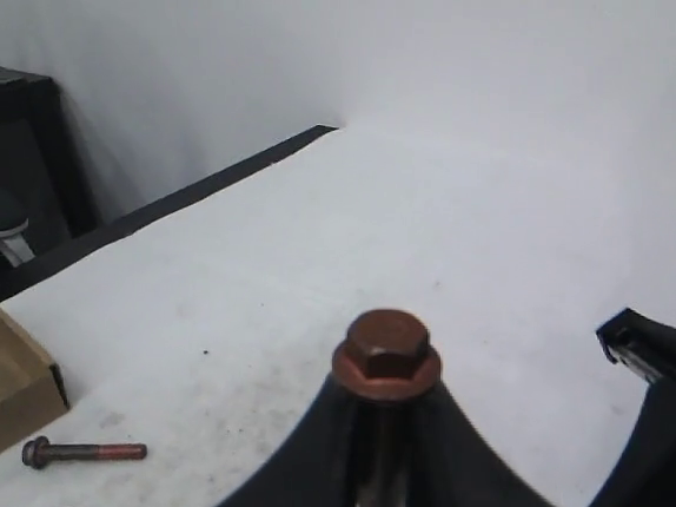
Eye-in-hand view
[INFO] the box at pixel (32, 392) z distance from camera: 38cm
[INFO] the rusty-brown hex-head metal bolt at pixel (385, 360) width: 2cm
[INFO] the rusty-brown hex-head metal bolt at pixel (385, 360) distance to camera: 10cm
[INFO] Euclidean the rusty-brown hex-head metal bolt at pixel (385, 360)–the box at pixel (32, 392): 37cm
